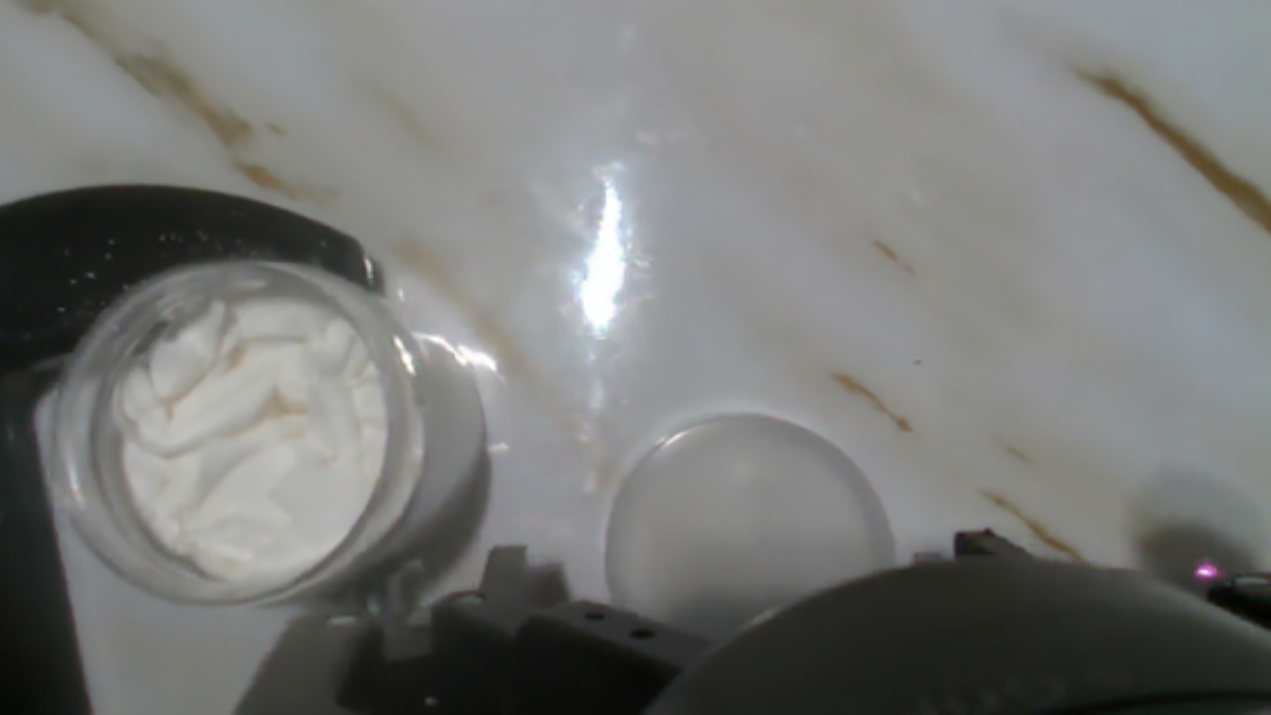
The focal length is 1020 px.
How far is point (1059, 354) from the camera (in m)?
0.244
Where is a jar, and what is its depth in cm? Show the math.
Pixel: (428, 390)
Opposite edges: (96, 321), (406, 553)
Size in the image = sqrt((406 - 96)^2 + (553 - 321)^2) = 387 px
Real size ≈ 7.4 cm
Depth = focal length * real size / size in the image = 1020 * 7.4 / 387 = 19.5 cm
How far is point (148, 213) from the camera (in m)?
0.248
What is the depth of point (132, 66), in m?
0.268
